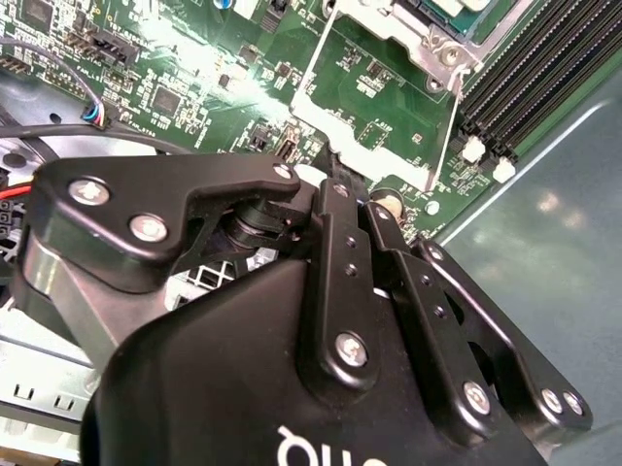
The plate at [403, 34] has a depth from the camera of 16 cm.
Point [163, 349] appears at a camera distance of 6 cm.
From the viewpoint of this photo, point [391, 277] is 10 cm away.
Of point [277, 340] and point [542, 190], the one sitting further away is point [542, 190].
The z-distance from the camera to point [435, 224] is 23 cm.
Point [193, 70] has a depth from the camera of 17 cm.
The camera sees point [405, 155] at a depth of 20 cm.
